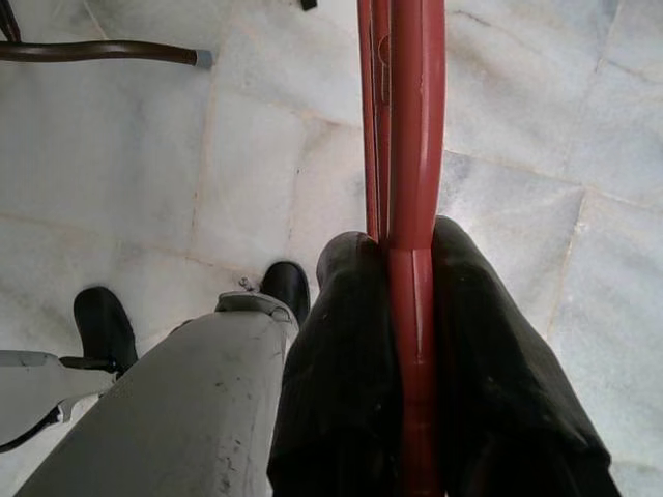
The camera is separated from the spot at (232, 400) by 14.5 cm.
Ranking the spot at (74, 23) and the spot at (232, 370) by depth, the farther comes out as the spot at (74, 23).
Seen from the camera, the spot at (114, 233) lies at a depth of 60.8 cm.
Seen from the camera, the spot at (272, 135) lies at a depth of 61.1 cm.
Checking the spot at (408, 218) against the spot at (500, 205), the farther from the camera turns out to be the spot at (500, 205).
